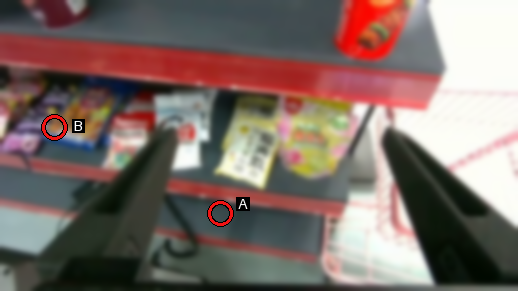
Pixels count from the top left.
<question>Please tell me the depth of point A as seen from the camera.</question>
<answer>Maybe 103.9 centimetres.</answer>
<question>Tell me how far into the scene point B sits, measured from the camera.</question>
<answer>74.1 centimetres.</answer>
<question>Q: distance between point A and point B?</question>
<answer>The distance is about 61.2 centimetres.</answer>
